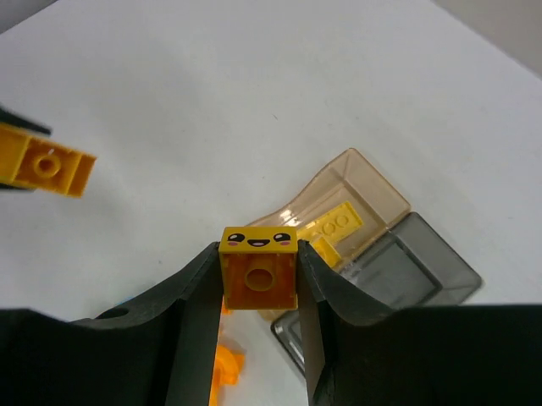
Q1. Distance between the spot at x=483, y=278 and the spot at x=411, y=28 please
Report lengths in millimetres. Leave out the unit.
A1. 326

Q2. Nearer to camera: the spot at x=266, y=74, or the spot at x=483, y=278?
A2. spot at x=483, y=278

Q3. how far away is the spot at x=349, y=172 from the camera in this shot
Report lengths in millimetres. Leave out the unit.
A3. 378

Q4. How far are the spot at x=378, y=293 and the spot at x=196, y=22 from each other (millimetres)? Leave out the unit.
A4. 437

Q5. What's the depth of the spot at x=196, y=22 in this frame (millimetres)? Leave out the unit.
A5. 477

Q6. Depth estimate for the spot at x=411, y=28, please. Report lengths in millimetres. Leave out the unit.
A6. 436

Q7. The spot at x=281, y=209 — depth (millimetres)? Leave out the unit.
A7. 372

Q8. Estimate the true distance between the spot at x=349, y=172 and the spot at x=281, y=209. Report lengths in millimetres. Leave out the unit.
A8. 87

